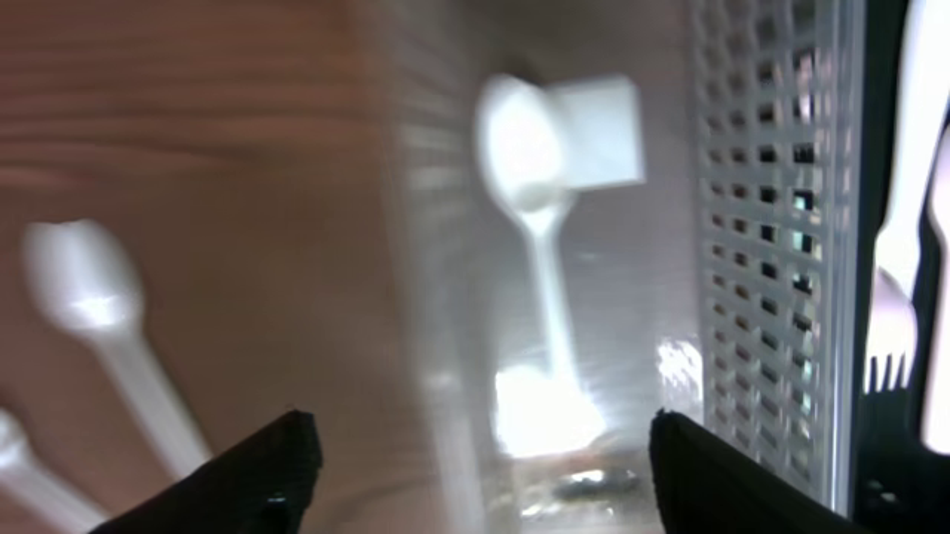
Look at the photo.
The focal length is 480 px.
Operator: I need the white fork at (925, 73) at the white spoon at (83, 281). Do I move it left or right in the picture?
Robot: left
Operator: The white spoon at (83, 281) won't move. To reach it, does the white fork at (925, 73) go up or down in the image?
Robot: down
